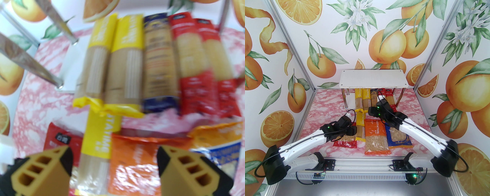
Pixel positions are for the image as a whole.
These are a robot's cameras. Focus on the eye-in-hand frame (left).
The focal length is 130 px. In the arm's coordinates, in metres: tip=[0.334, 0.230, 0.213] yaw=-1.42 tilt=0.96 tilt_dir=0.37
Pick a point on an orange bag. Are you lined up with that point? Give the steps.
Orange bag: at (133, 164)
Going straight down, the gripper lands at: (141, 151)
Offset right in the image ≈ -0.016 m
Offset up in the image ≈ -0.029 m
Image right, in the arm's axes = (cos(yaw), sin(yaw)) = (cos(-1.42), sin(-1.42)) = (0.150, -0.989)
Image up, in the arm's axes = (-sin(yaw), cos(yaw)) = (0.989, 0.150)
Move = offset right · image right + offset up · image up = -0.016 · (0.150, -0.989) + (-0.029) · (0.989, 0.150) = (-0.031, 0.011) m
Target = tip + move = (0.334, 0.230) + (-0.031, 0.011) = (0.303, 0.241) m
Distance to move = √((-0.031)² + 0.011²) = 0.033 m
Lined up (within 0.02 m)? 0.033 ≥ 0.02, so no
